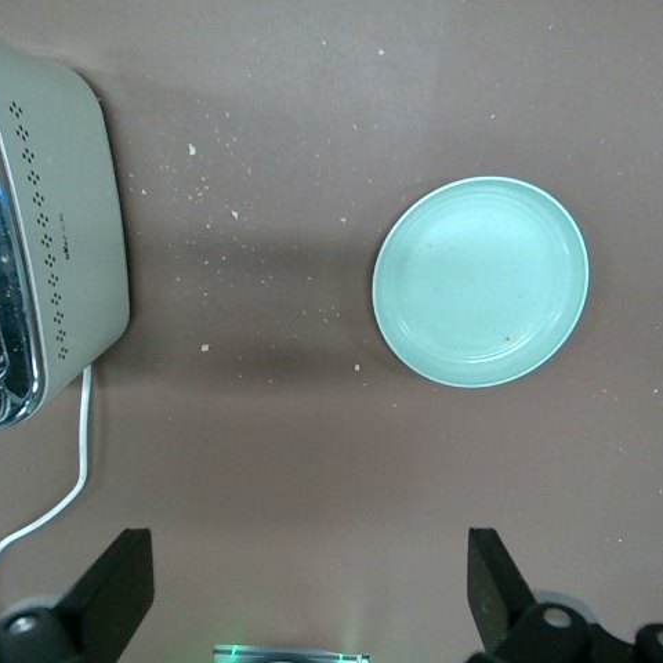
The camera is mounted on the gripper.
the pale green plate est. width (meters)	0.20
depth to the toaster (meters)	0.35
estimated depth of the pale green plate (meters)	0.51
